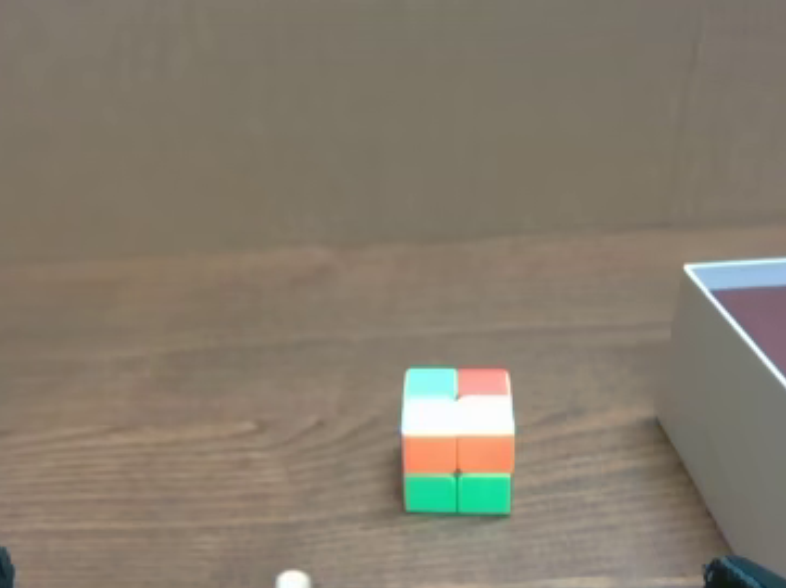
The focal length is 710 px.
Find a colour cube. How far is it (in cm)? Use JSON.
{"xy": [457, 402], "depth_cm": 32.2}
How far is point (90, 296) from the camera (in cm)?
56.3
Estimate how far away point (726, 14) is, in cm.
51.1
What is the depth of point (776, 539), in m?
0.272
